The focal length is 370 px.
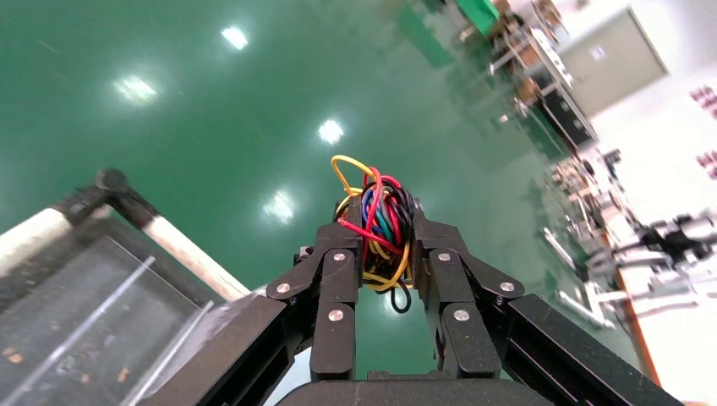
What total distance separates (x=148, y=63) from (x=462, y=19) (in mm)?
6245

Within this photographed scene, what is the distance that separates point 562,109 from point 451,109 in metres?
4.11

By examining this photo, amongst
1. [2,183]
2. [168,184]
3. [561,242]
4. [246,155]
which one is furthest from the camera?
[561,242]

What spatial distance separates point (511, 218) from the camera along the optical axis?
3.79 metres

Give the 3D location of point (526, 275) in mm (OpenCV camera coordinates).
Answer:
(1522, 627, 3385)

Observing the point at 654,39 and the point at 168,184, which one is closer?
the point at 168,184

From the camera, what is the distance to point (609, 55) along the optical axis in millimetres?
6697

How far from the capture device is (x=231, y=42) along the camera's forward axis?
192.8 centimetres

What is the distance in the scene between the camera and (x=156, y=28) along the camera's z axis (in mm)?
1623

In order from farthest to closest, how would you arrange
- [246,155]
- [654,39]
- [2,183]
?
[654,39]
[246,155]
[2,183]

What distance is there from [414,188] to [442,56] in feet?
8.96

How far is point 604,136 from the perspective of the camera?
689.9 cm

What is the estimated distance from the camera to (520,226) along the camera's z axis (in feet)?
12.65

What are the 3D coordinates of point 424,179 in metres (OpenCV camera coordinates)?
(0.481, -0.208, 2.791)

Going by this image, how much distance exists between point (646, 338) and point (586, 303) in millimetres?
1242

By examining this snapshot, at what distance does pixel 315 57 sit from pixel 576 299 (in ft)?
12.24

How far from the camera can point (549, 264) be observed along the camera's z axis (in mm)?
3980

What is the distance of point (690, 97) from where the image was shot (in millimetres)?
6014

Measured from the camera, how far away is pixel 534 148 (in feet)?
19.92

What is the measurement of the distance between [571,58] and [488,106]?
10.377 ft

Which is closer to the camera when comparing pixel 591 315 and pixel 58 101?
pixel 58 101

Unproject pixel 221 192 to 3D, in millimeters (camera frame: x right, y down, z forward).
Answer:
(-563, -60, 1489)

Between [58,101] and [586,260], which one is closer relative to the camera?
[58,101]
